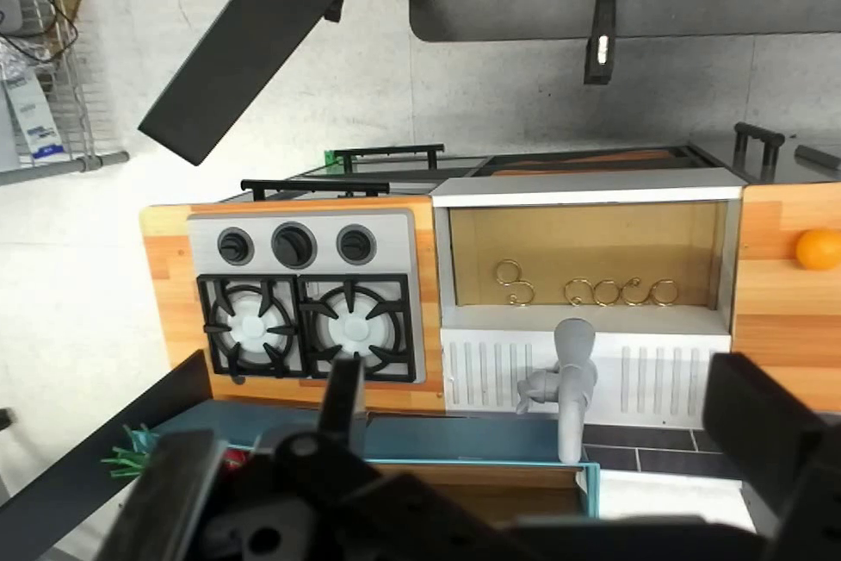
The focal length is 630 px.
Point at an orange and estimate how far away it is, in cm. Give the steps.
Position in the image: (822, 248)
Opposite edges: (821, 227), (821, 271)
Apparent span = 271 - 227 = 44 px
True span ≈ 4.5 cm
Depth = focal length · true span / apparent span = 630 · 4.5 / 44 = 64.4 cm
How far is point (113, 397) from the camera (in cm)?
185.6
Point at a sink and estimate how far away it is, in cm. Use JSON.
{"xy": [581, 219], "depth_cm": 79.2}
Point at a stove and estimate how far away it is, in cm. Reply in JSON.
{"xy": [303, 294], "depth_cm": 84.0}
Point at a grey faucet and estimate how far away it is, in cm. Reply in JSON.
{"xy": [572, 380], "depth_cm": 72.7}
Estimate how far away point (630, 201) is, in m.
0.751
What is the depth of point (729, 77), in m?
1.204
